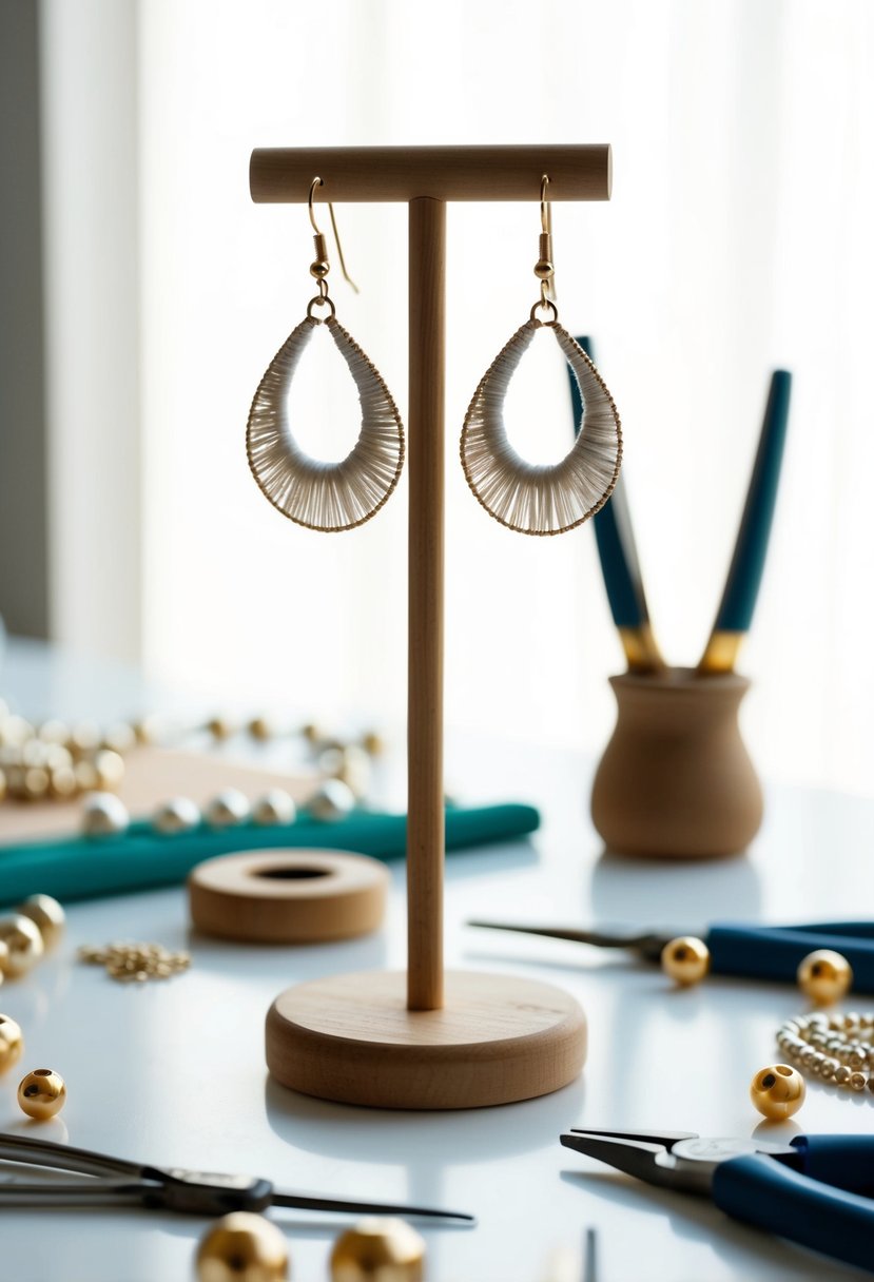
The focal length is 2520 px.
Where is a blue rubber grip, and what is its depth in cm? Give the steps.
Location: (614, 535)
Edges: (578, 337), (635, 627)
Apparent size = sqrt((635 - 578)**2 + (627 - 337)**2) = 296 px
True size ~ 7.2 cm
Distance from the camera = focal length * true size / apparent size = 2520 * 7.2 / 296 = 61.3 cm
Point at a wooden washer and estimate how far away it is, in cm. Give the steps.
Location: (289, 896)
Edges: (189, 899), (384, 894)
Apparent size = sqrt((384 - 189)**2 + (899 - 894)**2) = 195 px
True size ~ 4.2 cm
Distance from the camera = focal length * true size / apparent size = 2520 * 4.2 / 195 = 54.3 cm
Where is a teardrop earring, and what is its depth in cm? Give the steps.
Location: (503, 462)
Edges: (541, 533), (543, 174)
Apparent size = sqrt((543 - 541)**2 + (533 - 174)**2) = 359 px
True size ~ 6.3 cm
Distance from the camera = focal length * true size / apparent size = 2520 * 6.3 / 359 = 44.2 cm
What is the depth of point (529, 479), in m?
0.440
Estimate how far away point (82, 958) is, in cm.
53.0
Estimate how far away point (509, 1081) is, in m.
0.437
